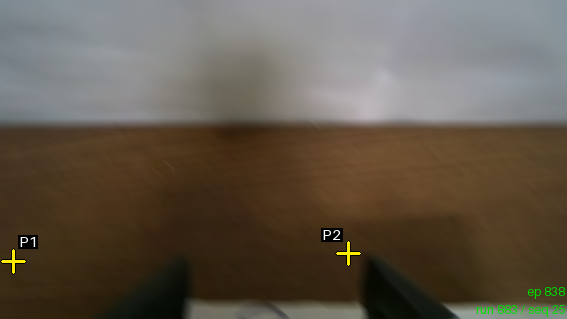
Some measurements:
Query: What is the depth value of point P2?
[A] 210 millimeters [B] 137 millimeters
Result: A
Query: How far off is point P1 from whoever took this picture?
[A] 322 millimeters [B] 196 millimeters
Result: B
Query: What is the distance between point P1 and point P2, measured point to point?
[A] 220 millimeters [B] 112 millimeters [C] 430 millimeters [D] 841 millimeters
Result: A
